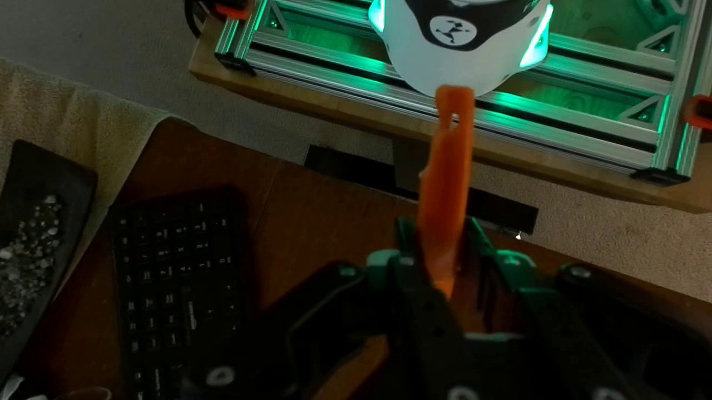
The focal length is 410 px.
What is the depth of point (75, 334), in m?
0.423
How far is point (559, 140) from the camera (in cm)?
40.7
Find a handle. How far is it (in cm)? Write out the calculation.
Pixel: (448, 166)
Edge pixels: (419, 188), (468, 194)
Apparent size = √((468 - 419)² + (194 - 188)²) = 49 px
Actual size ≈ 1.8 cm
Distance = focal length · actual size / apparent size = 410 · 1.8 / 49 = 15.1 cm
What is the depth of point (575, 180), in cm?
45.5
